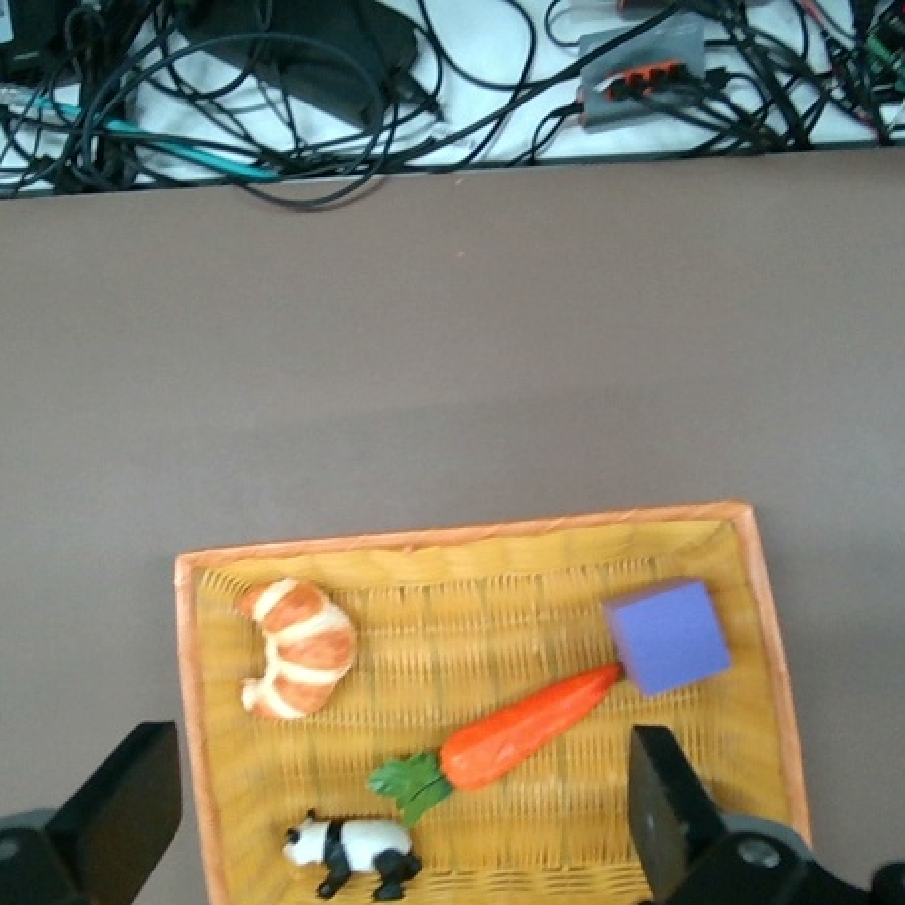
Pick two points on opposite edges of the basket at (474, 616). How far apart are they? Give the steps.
Actual size ≈ 40.2 cm
Edges: (192, 765), (790, 708)
Size in the image = √((790 − 192)² + (765 − 708)²) = 601 px
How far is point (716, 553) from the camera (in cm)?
53.2
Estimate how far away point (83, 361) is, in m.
0.611
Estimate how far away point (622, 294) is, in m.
0.587
